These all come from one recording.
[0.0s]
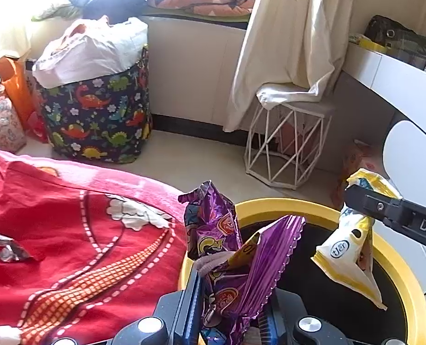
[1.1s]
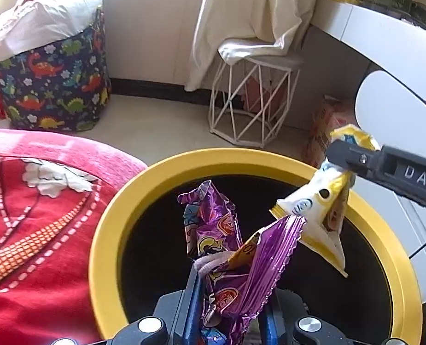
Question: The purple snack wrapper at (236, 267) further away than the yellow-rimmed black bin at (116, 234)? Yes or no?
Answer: no

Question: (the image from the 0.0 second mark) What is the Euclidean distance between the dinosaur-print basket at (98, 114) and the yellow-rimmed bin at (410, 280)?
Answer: The 3D distance between the dinosaur-print basket at (98, 114) and the yellow-rimmed bin at (410, 280) comes to 1149 millimetres.

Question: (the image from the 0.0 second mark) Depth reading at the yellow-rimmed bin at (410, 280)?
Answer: Measured from the camera, the yellow-rimmed bin at (410, 280) is 256 millimetres away.

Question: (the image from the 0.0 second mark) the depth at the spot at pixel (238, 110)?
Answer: The depth of the spot at pixel (238, 110) is 1315 millimetres.

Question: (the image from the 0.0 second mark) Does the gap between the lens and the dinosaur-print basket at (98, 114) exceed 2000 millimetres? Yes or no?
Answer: no

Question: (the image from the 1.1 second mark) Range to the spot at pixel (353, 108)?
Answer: The estimated depth of the spot at pixel (353, 108) from the camera is 1118 millimetres.

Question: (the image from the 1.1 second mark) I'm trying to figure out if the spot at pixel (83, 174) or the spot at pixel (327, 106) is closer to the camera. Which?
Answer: Between the spot at pixel (83, 174) and the spot at pixel (327, 106), the one that comes first in depth is the spot at pixel (83, 174).

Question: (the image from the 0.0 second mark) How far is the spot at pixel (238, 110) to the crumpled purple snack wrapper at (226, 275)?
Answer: Going straight from the spot at pixel (238, 110) to the crumpled purple snack wrapper at (226, 275) covers 1266 millimetres.

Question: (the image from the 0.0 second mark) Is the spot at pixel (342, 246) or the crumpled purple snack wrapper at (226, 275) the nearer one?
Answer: The spot at pixel (342, 246) and the crumpled purple snack wrapper at (226, 275) differ in depth, and the closer of them is the crumpled purple snack wrapper at (226, 275).

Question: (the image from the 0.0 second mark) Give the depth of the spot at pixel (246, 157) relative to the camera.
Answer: Seen from the camera, the spot at pixel (246, 157) lies at a depth of 1448 millimetres.

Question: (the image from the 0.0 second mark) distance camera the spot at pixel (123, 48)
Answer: From where the picture was taken, the spot at pixel (123, 48) is about 1025 millimetres away.

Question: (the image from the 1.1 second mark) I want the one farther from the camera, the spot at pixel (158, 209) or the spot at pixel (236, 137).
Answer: Given the spot at pixel (158, 209) and the spot at pixel (236, 137), the farther one from the lens is the spot at pixel (236, 137).

